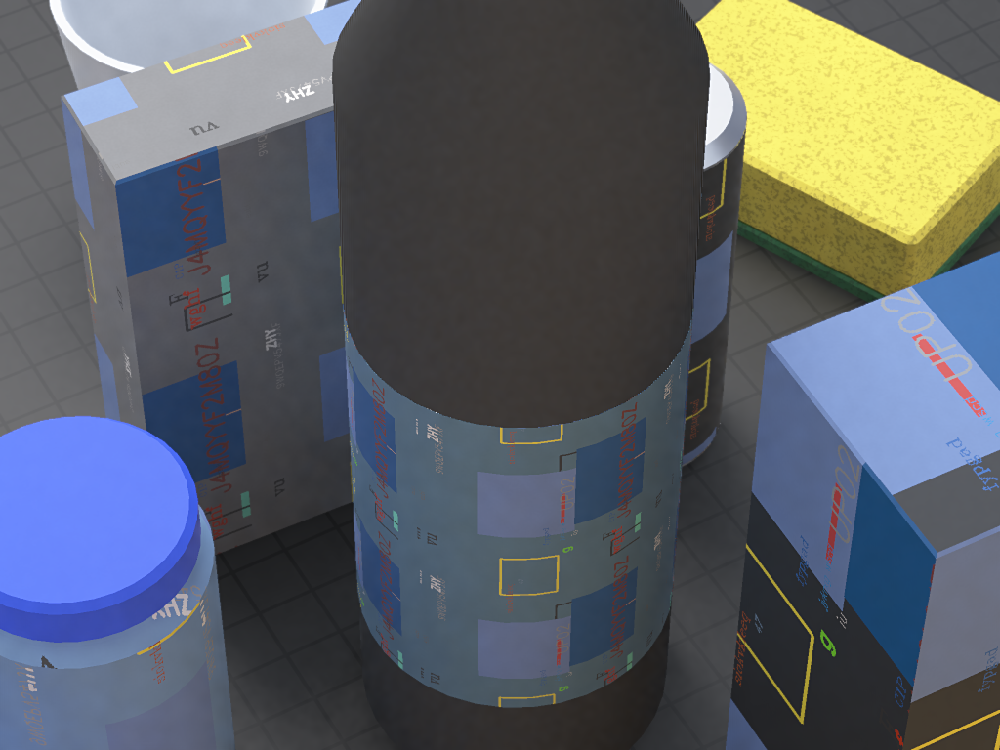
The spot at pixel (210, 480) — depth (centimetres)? 88.1
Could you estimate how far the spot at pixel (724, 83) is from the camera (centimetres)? 84.9
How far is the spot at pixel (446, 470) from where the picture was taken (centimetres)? 75.3
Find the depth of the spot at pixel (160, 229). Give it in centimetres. 80.0
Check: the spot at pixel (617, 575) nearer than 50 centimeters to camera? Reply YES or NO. NO.
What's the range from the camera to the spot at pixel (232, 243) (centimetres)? 81.7
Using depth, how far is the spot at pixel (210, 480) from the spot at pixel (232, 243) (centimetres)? 9.3
